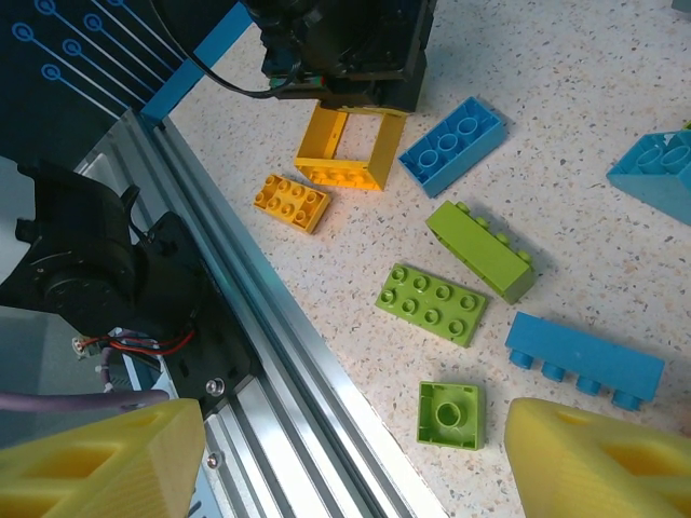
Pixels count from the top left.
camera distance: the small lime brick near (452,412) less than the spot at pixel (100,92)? yes
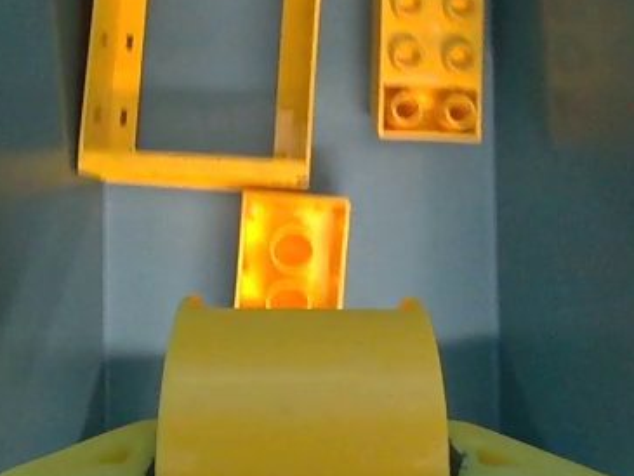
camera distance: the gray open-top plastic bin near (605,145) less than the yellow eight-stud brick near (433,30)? yes
